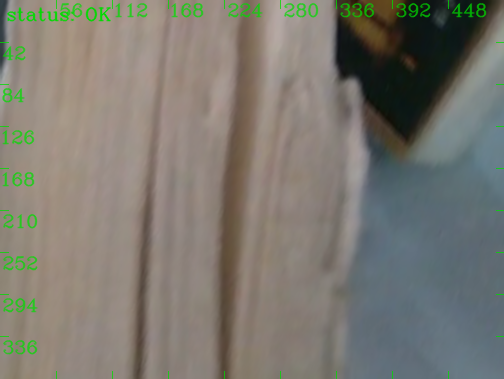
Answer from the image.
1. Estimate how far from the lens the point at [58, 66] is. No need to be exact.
6 centimeters
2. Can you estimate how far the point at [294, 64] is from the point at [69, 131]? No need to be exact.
2 centimeters
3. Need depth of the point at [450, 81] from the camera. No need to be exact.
24 centimeters
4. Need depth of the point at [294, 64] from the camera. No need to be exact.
7 centimeters
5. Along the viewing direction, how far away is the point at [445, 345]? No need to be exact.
27 centimeters
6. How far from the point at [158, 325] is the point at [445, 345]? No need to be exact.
23 centimeters
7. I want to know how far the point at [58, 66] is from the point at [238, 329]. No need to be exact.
3 centimeters
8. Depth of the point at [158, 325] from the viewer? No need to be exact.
6 centimeters
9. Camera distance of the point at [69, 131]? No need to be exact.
6 centimeters
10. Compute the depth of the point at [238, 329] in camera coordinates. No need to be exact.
6 centimeters
